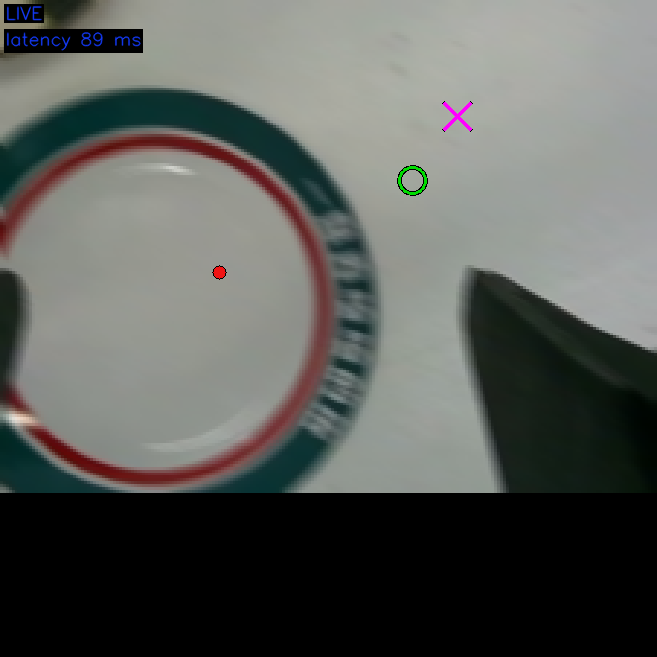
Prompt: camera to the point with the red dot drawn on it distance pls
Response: The camera is 14.1in from the point with the red dot drawn on it.

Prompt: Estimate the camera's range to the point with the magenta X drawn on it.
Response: It's roughly 14.5in from the lens.

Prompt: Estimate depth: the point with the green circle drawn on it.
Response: It's 14.4in away.

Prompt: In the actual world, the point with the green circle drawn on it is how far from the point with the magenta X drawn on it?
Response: Close to 1.5in.

